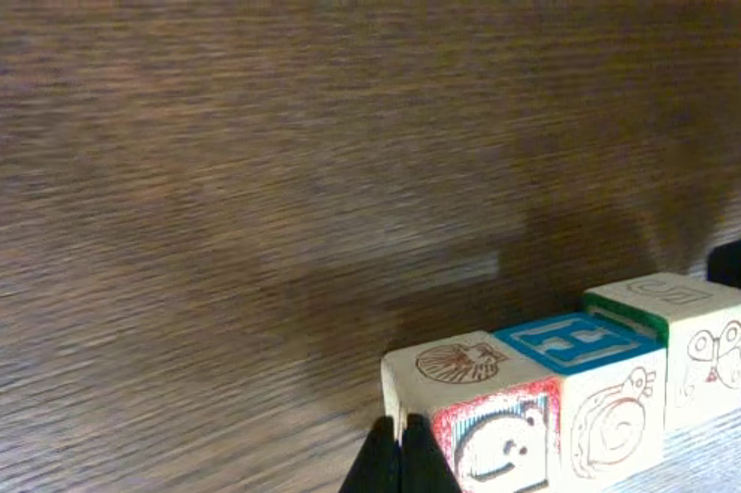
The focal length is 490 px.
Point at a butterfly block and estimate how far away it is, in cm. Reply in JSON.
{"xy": [696, 314], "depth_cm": 11.4}
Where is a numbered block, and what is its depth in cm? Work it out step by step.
Location: (607, 360)
Opposite edges: (568, 316), (635, 473)
Span in pixels = sqrt((635 - 568)**2 + (473 - 316)**2) = 171 px
Real span ~ 4.0 cm
Distance from the camera = focal length * real span / span in pixels = 490 * 4.0 / 171 = 11.5 cm
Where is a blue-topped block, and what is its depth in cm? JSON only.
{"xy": [571, 342], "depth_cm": 11.6}
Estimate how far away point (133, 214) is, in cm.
9.6
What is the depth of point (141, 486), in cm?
10.5
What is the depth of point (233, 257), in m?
0.104
